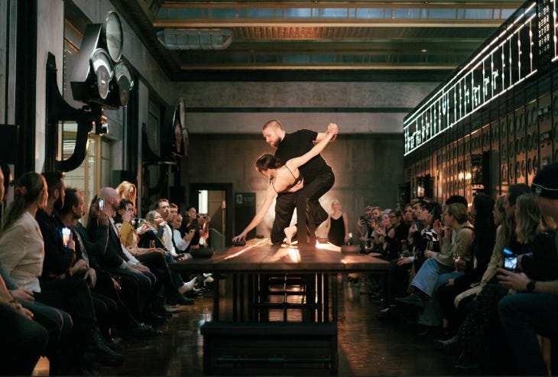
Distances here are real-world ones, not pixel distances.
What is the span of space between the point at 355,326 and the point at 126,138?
643 centimetres

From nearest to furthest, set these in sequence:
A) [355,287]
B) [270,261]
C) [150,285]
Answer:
[270,261] < [150,285] < [355,287]

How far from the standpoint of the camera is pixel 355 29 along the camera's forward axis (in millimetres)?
12766

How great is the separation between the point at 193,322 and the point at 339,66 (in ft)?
33.3

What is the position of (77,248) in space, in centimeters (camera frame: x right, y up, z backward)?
(-133, -40, -441)

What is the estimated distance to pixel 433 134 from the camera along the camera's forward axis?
1273 cm

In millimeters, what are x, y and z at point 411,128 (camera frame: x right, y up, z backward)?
(3063, 1395, -15375)

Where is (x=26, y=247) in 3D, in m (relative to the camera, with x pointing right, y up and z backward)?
(-1.25, -0.29, -3.30)

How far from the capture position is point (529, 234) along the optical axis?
3.39 meters

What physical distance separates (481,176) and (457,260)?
455cm

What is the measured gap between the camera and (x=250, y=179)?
17.3 metres

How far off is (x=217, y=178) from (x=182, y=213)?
665cm

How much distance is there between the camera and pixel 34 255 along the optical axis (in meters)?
3.35

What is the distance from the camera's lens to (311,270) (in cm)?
292

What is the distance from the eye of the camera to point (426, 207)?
23.6 feet

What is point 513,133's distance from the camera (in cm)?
812

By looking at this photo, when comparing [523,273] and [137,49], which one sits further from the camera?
[137,49]

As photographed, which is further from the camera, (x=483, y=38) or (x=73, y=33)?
(x=483, y=38)

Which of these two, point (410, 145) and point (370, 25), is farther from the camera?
point (410, 145)

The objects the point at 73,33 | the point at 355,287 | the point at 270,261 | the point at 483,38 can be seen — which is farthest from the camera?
the point at 483,38

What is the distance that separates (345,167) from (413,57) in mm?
3322

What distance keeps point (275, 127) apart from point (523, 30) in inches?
154

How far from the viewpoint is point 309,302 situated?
639cm
